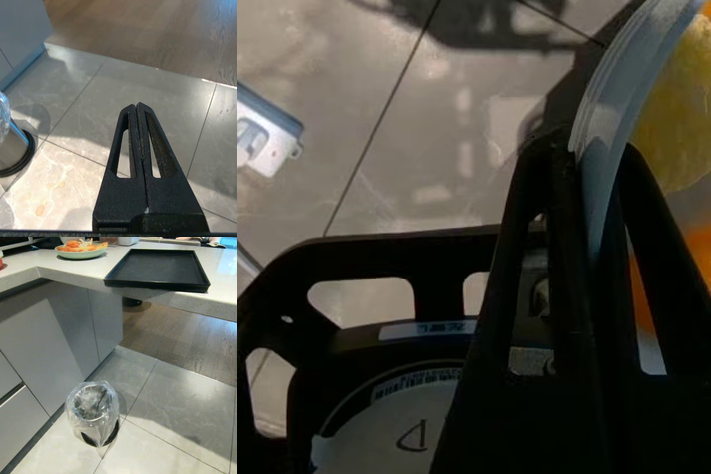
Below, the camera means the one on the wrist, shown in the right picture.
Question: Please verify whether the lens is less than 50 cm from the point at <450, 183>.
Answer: no

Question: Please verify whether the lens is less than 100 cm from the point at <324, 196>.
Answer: yes

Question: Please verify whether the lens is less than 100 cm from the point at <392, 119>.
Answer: yes

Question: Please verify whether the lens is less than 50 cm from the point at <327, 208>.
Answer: no

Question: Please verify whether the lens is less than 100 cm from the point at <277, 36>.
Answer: yes

